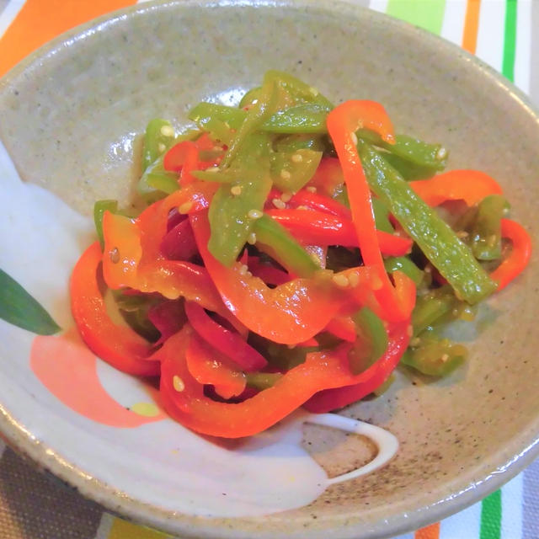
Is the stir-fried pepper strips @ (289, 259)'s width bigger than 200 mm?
no
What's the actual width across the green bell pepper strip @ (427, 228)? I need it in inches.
approximately 0.3 in
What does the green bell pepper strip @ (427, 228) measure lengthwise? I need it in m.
approximately 0.050 m
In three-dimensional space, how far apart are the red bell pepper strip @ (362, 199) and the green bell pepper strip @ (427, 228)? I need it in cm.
approximately 2.2 cm
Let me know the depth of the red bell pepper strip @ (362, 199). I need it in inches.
approximately 8.1 in
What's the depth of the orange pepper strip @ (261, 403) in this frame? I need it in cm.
approximately 19.5 cm
